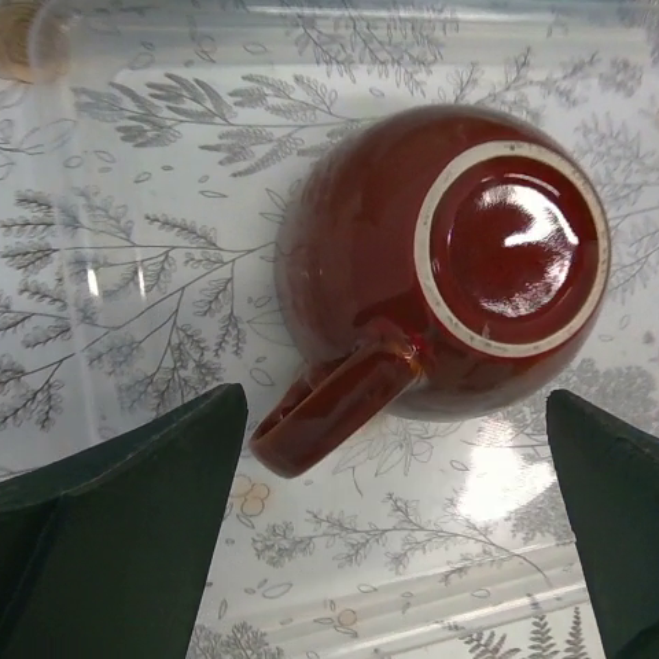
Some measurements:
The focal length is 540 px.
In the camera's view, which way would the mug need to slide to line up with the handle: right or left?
left
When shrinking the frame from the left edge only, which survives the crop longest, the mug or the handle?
the mug
